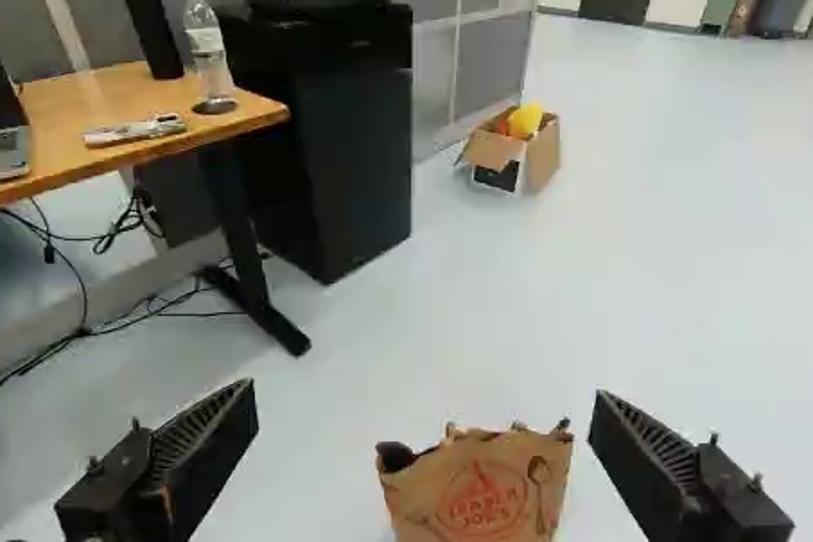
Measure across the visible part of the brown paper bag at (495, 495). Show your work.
Actual size ≈ 34.2 cm
Endpoints: (385, 504), (564, 490)
Size in the image = sqrt((564 - 385)^2 + (504 - 490)^2) = 180 px
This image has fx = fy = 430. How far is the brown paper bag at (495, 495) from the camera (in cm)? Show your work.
Depth = focal length * actual size / size in the image = 430 * 34.2 / 180 = 81.7 cm
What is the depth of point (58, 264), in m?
1.36
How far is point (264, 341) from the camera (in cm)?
134.8
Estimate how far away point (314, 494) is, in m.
0.99
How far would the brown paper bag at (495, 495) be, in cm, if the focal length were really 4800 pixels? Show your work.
Depth = focal length * actual size / size in the image = 4800 * 34.2 / 180 = 912.0 cm
